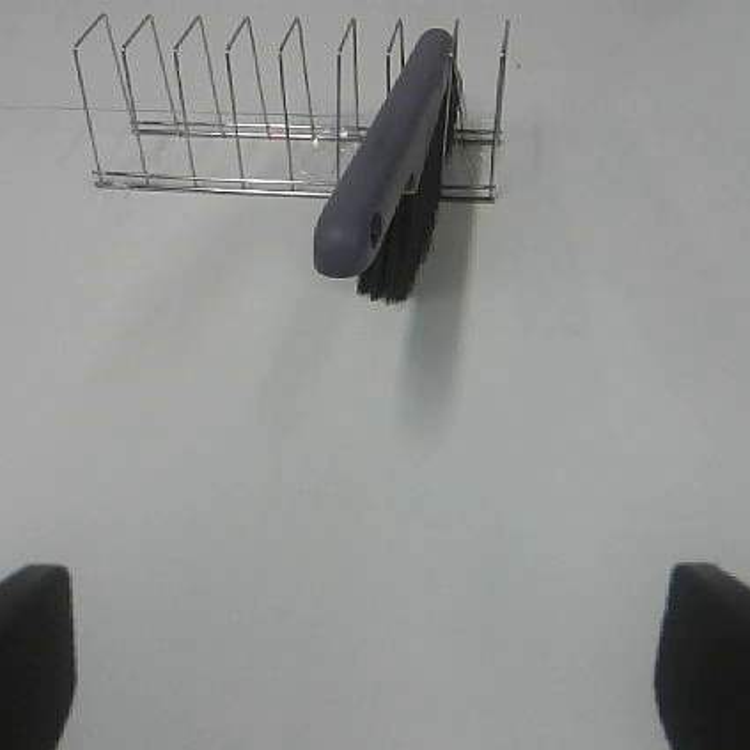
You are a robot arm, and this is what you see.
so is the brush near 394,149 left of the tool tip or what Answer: nope
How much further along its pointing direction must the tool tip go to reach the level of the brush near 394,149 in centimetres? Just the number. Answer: 37.0
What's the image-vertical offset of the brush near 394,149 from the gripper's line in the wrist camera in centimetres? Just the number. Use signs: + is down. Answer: -2.7
